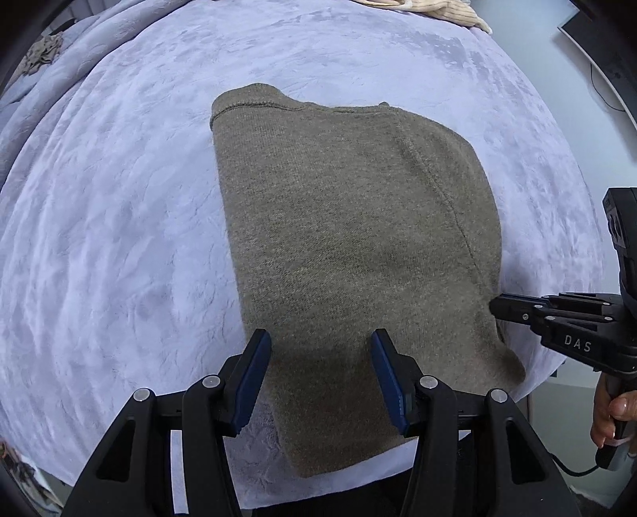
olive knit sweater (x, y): (339, 239)
